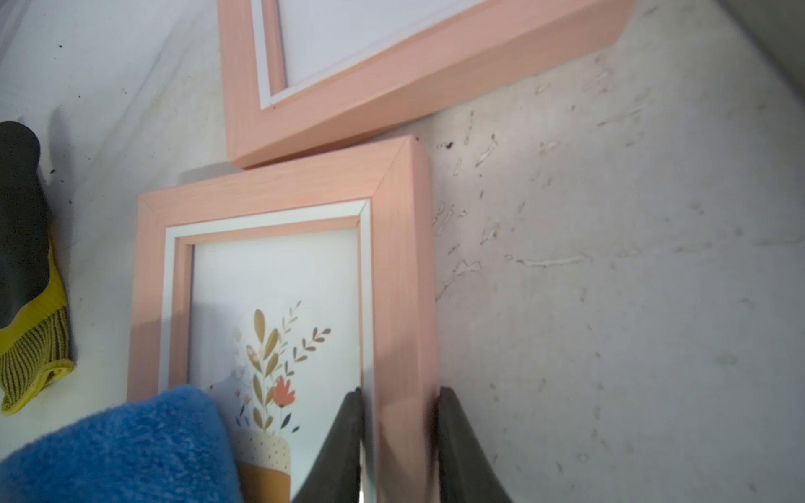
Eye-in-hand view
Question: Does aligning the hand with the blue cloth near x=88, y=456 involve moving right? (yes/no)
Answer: No

